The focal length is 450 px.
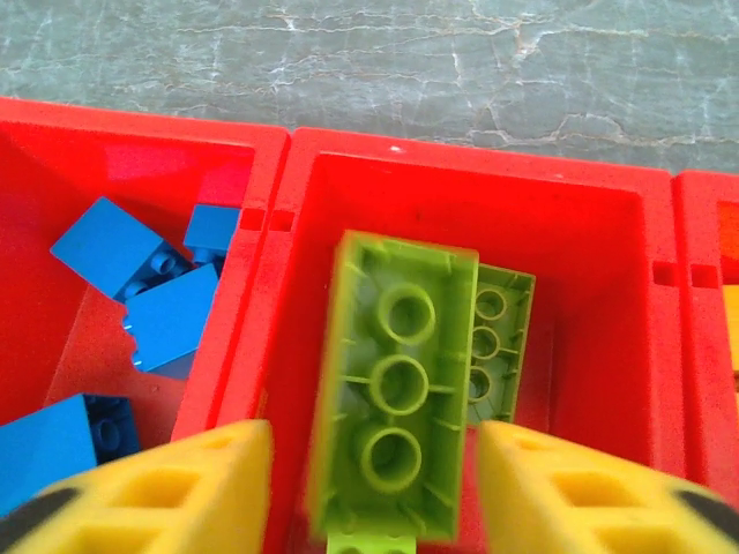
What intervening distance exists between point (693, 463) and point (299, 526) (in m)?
0.129

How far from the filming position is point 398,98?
246mm

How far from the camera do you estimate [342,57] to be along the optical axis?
0.845 ft

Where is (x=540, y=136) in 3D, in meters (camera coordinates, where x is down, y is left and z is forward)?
(-0.071, -0.086, 0.233)

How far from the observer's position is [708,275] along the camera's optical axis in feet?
0.409

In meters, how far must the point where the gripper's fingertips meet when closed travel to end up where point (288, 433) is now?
0.062

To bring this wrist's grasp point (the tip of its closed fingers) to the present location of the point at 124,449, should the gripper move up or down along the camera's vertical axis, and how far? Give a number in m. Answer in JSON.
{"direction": "down", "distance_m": 0.035}

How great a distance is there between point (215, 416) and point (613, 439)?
114mm

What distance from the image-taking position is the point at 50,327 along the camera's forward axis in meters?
0.190

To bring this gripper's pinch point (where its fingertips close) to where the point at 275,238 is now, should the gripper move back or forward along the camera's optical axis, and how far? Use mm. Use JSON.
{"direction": "forward", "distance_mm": 41}

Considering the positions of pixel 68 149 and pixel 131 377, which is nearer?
pixel 68 149

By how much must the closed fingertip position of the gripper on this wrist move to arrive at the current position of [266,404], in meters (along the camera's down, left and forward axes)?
(0.002, 0.031, 0.033)

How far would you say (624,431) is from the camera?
4.99 inches

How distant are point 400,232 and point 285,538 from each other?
119 mm

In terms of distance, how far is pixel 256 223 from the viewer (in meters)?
0.139

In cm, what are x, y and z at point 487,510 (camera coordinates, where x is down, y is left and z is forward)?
(4.7, -2.2, 8.8)

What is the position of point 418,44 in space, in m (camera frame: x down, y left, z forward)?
(-0.131, -0.025, 0.257)

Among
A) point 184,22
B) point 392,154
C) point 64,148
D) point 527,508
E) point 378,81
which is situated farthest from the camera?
point 184,22

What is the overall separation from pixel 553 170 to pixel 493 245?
0.135 ft

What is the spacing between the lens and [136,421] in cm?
19.4

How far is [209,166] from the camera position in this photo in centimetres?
16.1

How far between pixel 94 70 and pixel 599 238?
11.35 inches

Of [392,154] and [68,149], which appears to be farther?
[68,149]

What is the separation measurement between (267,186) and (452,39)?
176mm

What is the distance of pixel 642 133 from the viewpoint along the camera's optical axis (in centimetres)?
23.0

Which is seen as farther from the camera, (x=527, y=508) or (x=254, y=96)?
(x=254, y=96)

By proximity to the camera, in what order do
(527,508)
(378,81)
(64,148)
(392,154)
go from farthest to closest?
(378,81), (64,148), (392,154), (527,508)
